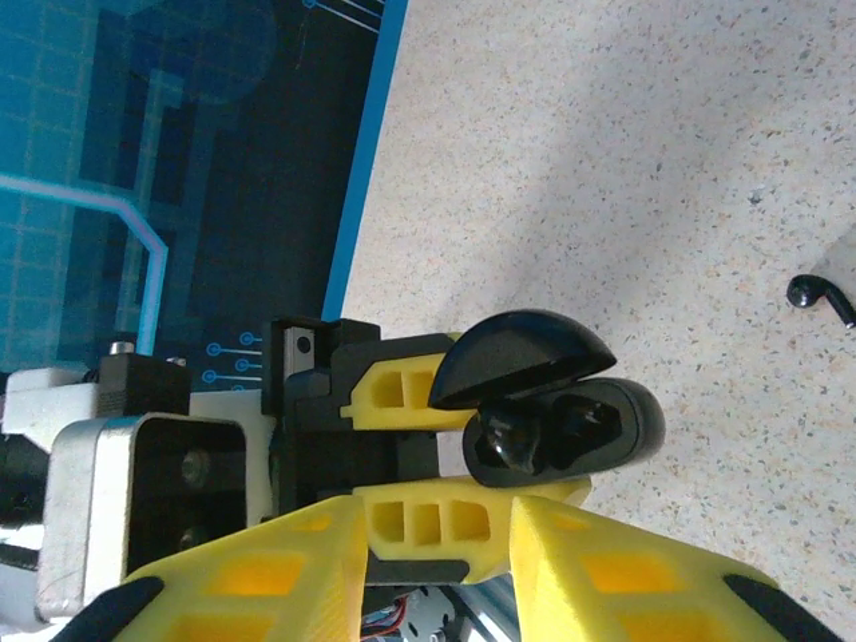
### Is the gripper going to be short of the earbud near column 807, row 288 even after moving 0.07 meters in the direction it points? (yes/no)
yes

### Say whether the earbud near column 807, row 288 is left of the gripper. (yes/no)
no

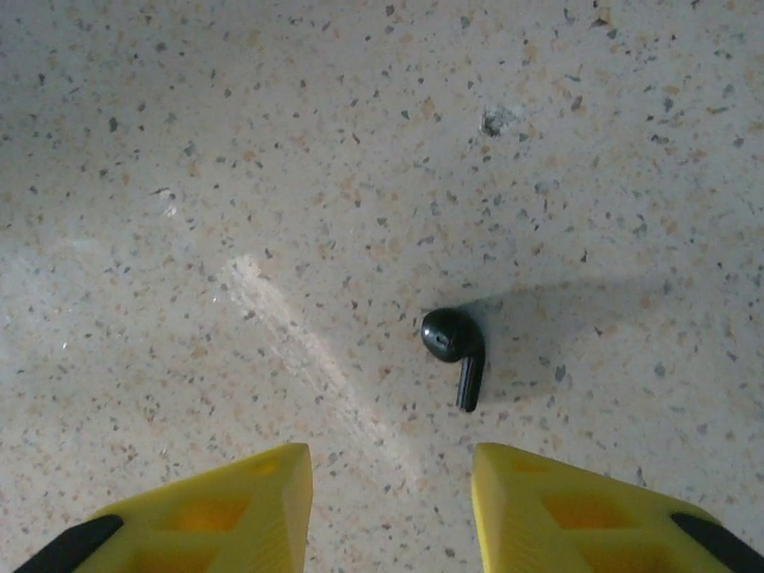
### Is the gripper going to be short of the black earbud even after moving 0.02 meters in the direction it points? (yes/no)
yes

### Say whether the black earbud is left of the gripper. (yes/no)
no

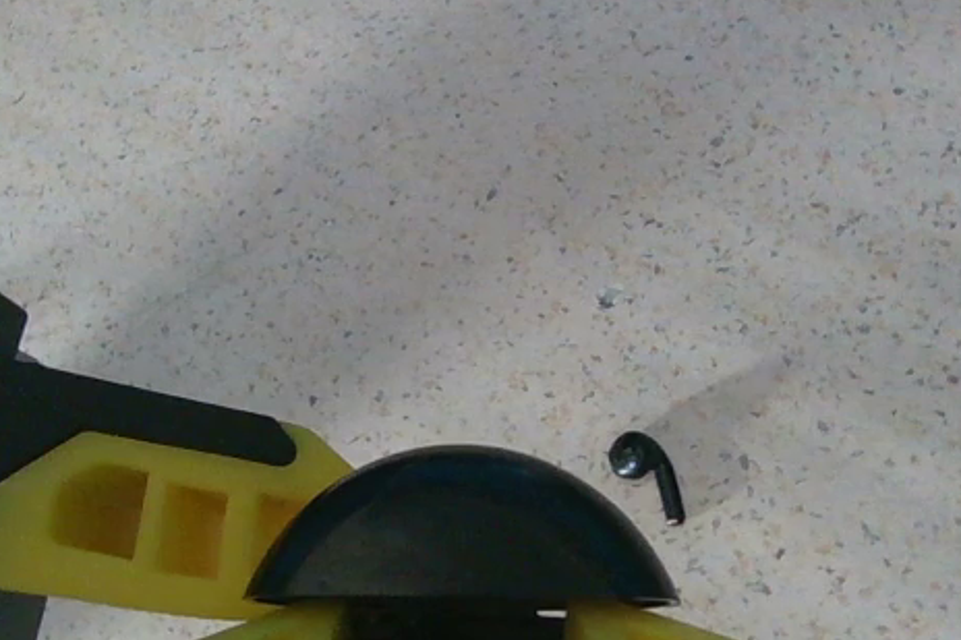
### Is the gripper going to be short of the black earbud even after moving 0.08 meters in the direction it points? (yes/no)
yes

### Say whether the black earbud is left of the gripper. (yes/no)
no

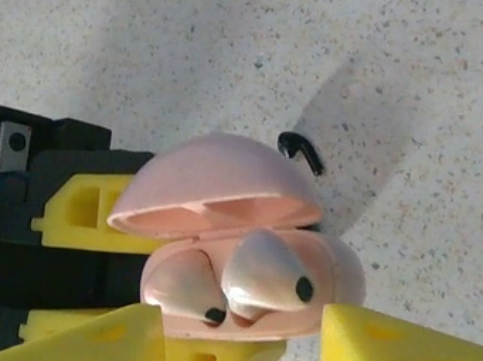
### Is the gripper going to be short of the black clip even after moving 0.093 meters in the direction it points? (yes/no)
yes

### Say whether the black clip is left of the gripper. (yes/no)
no

